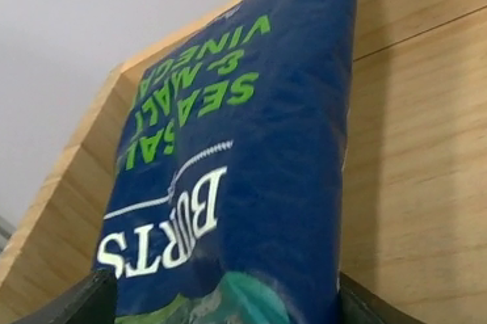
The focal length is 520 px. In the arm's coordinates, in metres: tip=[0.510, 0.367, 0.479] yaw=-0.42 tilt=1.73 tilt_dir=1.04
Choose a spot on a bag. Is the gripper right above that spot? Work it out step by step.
Bag: pixel (230, 223)
Going straight down, the gripper lands at: (215, 282)
Error right in the picture ≈ 0.018 m
Error up in the picture ≈ -0.006 m (as if seen from straight overhead; perspective puts the point's pixel above the landing spot)
Picture right, in the arm's axes = (cos(yaw), sin(yaw)) = (cos(-0.42), sin(-0.42)) = (0.913, -0.408)
Picture up, in the arm's axes = (-sin(yaw), cos(yaw)) = (0.408, 0.913)
Move = error right × picture right + error up × picture up = 0.018 × (0.913, -0.408) + (-0.006) × (0.408, 0.913) = (0.014, -0.013) m
New position = tip + move = (0.510, 0.367) + (0.014, -0.013) = (0.524, 0.354) m
Distance to move = √(0.014² + (-0.013)²) = 0.019 m
Lined up (within 0.02 m)? 0.019 < 0.02, so yes
